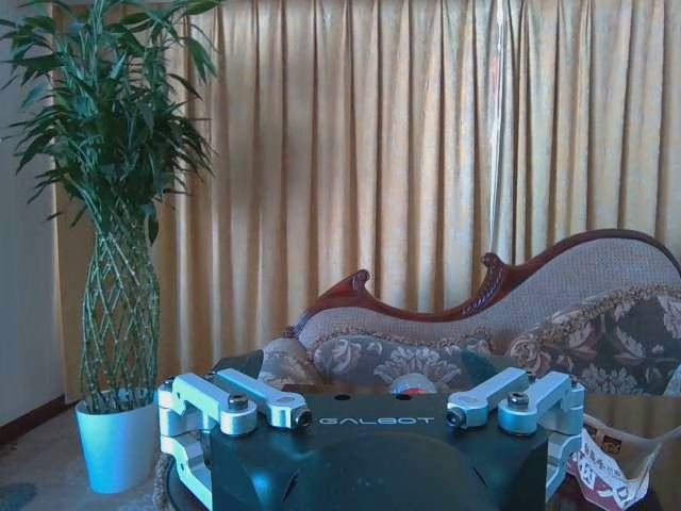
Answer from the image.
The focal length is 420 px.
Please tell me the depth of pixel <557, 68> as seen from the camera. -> Roughly 2.28 m
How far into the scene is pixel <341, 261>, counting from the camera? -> Roughly 2.38 m
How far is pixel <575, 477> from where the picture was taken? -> Roughly 0.41 m
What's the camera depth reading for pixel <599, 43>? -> Roughly 2.26 m
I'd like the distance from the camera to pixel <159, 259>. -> Roughly 2.40 m
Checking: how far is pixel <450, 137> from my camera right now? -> Roughly 2.30 m
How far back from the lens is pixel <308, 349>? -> Roughly 1.63 m
